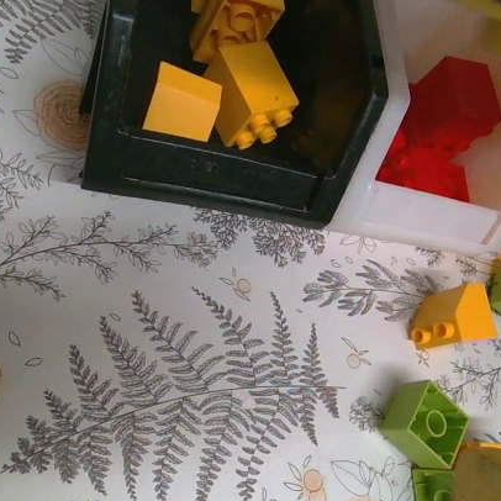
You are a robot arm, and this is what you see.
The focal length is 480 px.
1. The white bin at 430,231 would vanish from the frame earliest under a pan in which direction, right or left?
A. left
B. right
A.
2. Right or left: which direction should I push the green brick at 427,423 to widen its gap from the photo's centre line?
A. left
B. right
B.
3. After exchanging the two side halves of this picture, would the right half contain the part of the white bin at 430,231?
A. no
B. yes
A.
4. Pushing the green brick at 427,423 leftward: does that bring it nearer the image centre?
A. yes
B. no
A.
